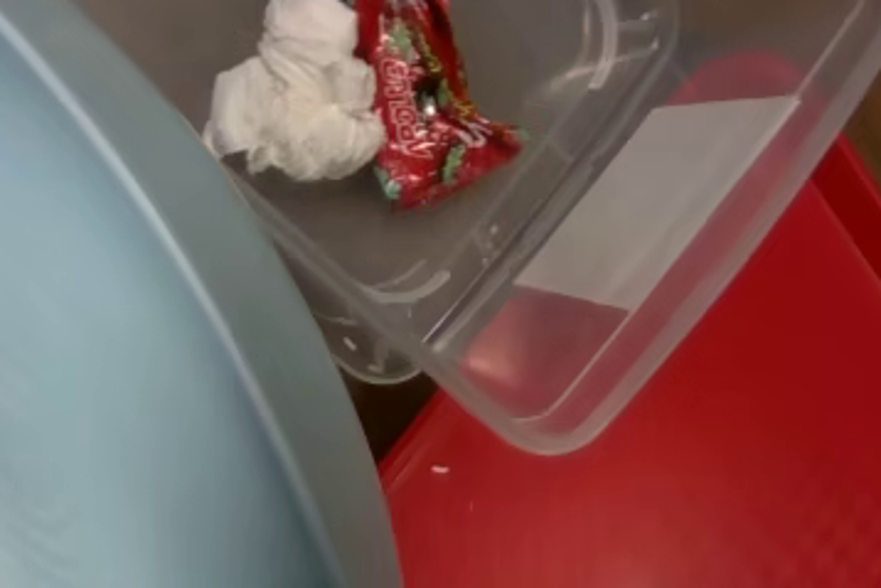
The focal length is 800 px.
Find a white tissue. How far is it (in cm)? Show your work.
Location: (296, 116)
Edge pixels: (258, 170), (356, 28)
Apparent span = sqrt((356 - 258)^2 + (170 - 28)^2) = 173 px
Real span: about 5.0 cm
Depth = focal length * real span / apparent span = 800 * 5.0 / 173 = 23.1 cm
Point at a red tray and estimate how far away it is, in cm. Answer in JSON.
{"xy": [677, 581], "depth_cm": 35.8}
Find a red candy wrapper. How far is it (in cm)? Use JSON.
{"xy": [449, 143], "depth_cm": 26.2}
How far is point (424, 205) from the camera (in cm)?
28.0
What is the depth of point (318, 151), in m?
0.230
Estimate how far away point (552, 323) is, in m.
0.239
